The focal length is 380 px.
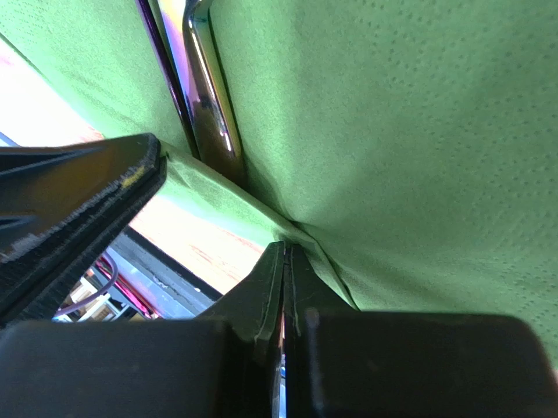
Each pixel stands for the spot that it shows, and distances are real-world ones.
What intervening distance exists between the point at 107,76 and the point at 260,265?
0.307 ft

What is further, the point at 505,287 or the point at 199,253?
the point at 199,253

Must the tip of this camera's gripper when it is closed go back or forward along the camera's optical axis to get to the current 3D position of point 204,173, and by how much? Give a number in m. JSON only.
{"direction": "back", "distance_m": 0.018}

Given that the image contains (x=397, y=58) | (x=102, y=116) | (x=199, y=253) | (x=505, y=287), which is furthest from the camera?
(x=199, y=253)

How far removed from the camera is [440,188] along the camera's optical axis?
0.261 ft

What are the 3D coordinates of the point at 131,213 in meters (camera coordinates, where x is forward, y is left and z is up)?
(0.111, 0.044, -0.001)

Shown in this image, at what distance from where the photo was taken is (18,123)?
1.195 feet

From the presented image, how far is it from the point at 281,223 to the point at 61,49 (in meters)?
0.11

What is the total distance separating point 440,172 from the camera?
3.02 inches

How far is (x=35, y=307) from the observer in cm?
10.0

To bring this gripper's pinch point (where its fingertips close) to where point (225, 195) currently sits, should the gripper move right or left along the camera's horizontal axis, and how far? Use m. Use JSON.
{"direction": "left", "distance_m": 0.020}

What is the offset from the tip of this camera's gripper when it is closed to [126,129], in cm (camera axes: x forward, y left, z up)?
(1.5, 6.8, 5.2)

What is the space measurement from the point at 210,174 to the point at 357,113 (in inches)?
2.59

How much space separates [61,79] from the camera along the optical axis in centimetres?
16.4

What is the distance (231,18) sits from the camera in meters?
0.08

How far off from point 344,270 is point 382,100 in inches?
2.98

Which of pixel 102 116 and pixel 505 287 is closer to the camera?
pixel 505 287

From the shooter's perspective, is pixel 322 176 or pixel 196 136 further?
pixel 196 136

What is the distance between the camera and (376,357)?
1.25 inches

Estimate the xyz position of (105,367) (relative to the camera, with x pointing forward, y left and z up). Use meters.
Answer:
(0.032, 0.015, -0.014)

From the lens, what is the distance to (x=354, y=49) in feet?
0.23

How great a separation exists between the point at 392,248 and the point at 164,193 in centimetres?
12.1

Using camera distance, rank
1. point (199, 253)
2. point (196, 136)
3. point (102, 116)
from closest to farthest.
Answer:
point (196, 136) < point (102, 116) < point (199, 253)

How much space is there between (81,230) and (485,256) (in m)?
0.10

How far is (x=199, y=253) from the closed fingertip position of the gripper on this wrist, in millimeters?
126

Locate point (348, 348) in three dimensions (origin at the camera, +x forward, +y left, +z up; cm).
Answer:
(3.2, -0.6, -1.2)

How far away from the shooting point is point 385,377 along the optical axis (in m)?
0.03
